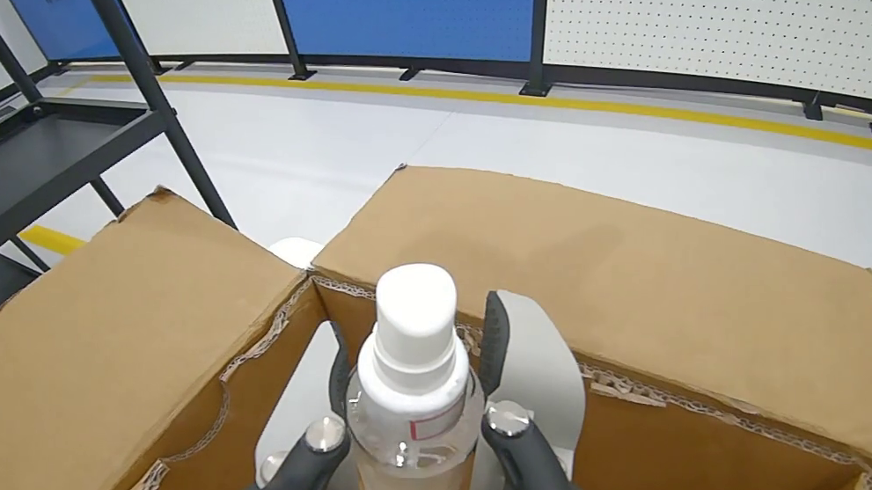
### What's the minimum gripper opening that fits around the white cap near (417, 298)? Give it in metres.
~0.016 m

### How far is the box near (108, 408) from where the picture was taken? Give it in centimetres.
~21.7 cm

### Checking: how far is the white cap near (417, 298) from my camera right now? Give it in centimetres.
~8.4 cm

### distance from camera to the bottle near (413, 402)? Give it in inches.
~3.7 in

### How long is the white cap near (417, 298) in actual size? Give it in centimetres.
~2.8 cm

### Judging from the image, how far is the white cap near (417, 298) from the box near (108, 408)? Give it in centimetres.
~21.8 cm

